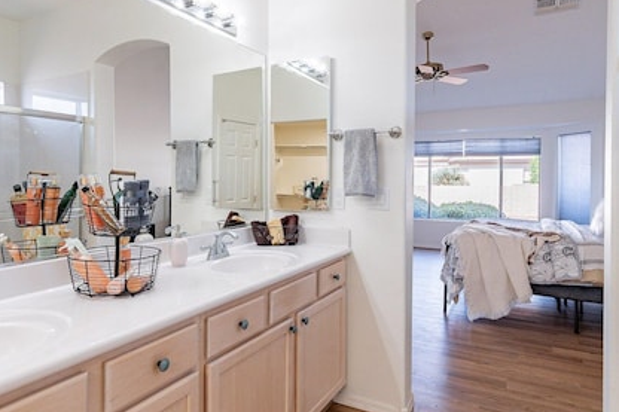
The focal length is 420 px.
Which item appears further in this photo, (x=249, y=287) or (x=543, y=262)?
(x=543, y=262)

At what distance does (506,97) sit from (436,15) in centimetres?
356

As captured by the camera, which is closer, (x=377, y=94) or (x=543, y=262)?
(x=377, y=94)

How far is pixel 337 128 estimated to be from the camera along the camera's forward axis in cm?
244

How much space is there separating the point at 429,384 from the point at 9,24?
2.84 metres

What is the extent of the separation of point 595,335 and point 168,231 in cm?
360

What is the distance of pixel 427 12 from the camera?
3593 mm

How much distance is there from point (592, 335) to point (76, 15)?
4.29m

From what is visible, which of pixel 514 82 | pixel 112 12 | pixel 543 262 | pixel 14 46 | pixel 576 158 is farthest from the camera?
pixel 576 158

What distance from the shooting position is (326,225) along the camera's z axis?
251cm

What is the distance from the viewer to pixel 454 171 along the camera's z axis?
323 inches

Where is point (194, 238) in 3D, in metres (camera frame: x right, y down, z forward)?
(-0.60, 0.16, 2.15)

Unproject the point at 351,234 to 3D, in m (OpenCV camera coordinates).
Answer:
(0.23, 0.15, 2.44)

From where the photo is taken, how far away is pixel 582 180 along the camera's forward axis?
690 cm

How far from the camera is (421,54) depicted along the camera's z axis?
4911 mm

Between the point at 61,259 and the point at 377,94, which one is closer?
the point at 61,259

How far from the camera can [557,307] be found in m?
4.35

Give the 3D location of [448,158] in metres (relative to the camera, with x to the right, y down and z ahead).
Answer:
(2.62, -0.93, 8.18)

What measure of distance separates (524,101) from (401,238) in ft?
19.0

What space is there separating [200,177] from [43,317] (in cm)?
120

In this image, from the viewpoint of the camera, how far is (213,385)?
1405mm

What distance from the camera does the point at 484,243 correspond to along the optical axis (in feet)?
12.8

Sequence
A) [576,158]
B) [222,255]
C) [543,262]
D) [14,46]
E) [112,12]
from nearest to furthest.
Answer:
[14,46] < [112,12] < [222,255] < [543,262] < [576,158]
